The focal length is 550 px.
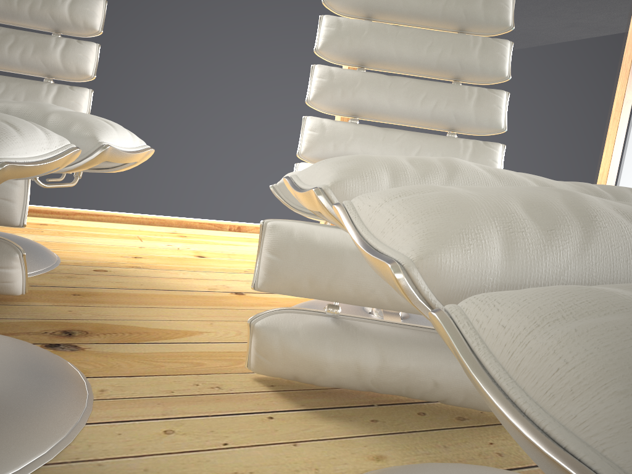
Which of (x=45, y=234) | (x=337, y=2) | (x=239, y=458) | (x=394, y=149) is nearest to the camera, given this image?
(x=239, y=458)

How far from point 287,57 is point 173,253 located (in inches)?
44.4

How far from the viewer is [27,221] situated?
2.12 m

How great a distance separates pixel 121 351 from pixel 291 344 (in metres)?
0.35

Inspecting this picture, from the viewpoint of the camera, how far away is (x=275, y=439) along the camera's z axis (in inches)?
31.8

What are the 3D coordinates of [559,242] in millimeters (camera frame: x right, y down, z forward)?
(143, 13, 322)

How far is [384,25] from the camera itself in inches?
61.2

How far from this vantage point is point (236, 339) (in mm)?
1189

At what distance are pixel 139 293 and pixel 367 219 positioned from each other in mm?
1179

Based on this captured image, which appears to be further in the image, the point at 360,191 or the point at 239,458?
the point at 239,458

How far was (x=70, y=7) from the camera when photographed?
1739 millimetres

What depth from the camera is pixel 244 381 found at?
985 millimetres

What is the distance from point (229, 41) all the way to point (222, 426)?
6.45 feet

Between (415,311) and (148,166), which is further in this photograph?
(148,166)

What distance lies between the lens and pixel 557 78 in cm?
317

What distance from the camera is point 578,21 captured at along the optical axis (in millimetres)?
3160

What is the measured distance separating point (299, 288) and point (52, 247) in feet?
3.94

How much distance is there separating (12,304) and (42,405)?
55 cm

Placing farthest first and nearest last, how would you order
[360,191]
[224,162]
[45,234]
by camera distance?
[224,162]
[45,234]
[360,191]

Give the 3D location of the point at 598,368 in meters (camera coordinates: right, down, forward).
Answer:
(0.09, 0.05, 0.18)

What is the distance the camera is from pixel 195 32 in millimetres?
2369

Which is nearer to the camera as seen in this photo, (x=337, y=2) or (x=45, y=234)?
(x=337, y=2)

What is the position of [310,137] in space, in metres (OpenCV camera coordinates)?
(-0.02, -0.22, 1.49)
